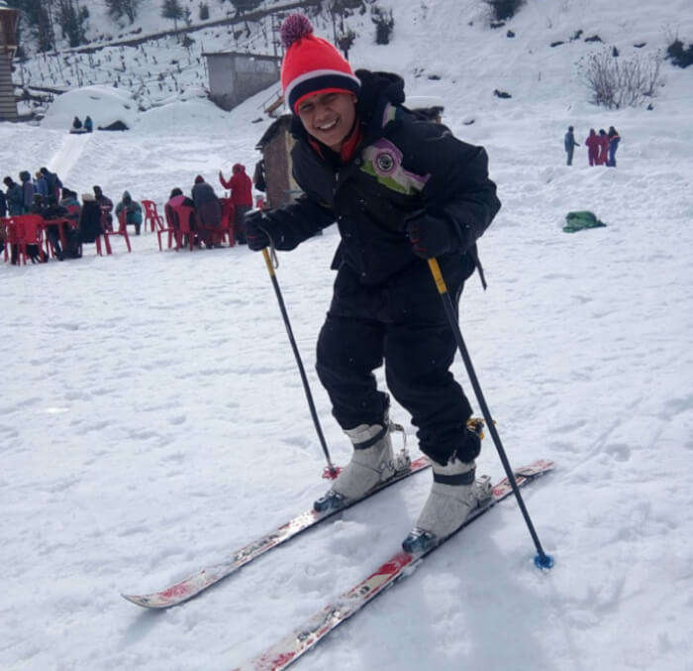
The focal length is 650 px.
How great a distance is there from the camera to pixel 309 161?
7.50 feet

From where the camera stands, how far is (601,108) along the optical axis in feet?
73.8

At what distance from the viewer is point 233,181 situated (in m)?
11.4

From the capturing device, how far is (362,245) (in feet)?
7.45

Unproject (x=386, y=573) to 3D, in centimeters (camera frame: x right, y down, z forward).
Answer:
(13, 74, 204)

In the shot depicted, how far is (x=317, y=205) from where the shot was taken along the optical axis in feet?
8.43

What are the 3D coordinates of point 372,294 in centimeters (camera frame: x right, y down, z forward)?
(9, -14, 231)

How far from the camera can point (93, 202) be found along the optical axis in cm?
1147

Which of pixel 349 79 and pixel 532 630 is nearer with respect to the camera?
pixel 532 630

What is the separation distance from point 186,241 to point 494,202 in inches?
421

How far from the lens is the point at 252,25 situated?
144ft

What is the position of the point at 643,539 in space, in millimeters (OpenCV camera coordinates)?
(947, 651, 2082)

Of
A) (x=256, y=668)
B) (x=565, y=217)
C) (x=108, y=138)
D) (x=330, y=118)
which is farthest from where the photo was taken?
(x=108, y=138)

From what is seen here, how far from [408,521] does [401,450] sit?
1.54ft

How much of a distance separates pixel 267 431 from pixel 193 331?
2.55 m

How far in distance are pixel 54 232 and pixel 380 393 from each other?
9.96m

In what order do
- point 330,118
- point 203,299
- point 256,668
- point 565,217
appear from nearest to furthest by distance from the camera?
point 256,668
point 330,118
point 203,299
point 565,217

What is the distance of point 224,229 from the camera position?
450 inches

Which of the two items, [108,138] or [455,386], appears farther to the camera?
[108,138]

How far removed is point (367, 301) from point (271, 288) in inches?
199

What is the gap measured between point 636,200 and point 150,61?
132 feet

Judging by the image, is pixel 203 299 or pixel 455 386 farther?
pixel 203 299

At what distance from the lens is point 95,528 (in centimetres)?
254
